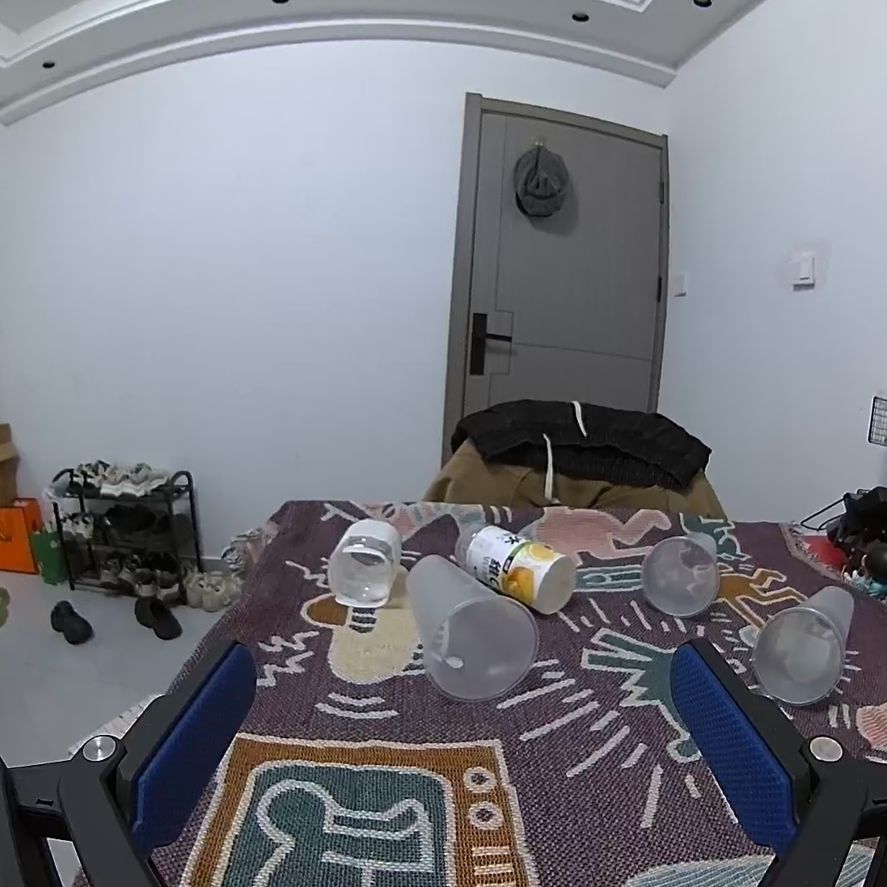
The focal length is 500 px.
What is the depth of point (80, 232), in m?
1.425
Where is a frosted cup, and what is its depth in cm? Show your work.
Pixel: (475, 635)
Opposite edges: (433, 681), (489, 588)
Span in pixels = √((489 − 433)² + (681 − 588)²) = 109 px
Physical span ≈ 7.9 cm
Depth = focal length × physical span / span in pixels = 500 × 7.9 / 109 = 36.2 cm
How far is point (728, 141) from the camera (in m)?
1.212
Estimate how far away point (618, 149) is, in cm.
160.2
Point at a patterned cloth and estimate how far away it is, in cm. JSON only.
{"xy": [381, 829], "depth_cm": 22.6}
